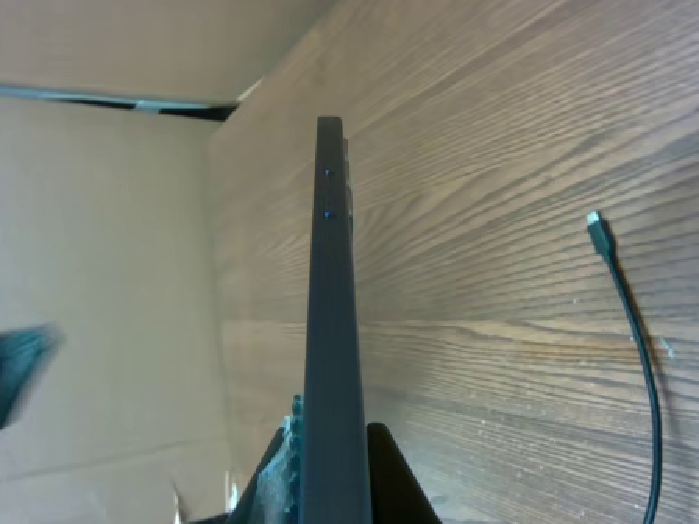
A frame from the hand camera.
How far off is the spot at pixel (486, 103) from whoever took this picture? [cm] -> Around 39.9 centimetres.
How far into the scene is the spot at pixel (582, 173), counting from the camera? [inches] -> Roughly 13.1 inches.
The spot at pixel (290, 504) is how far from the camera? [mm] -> Close to 63 millimetres.
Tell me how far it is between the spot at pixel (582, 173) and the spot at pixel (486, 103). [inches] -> Best guess: 4.2 inches.
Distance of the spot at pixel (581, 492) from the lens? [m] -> Around 0.346 metres.
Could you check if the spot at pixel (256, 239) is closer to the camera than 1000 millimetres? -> Yep
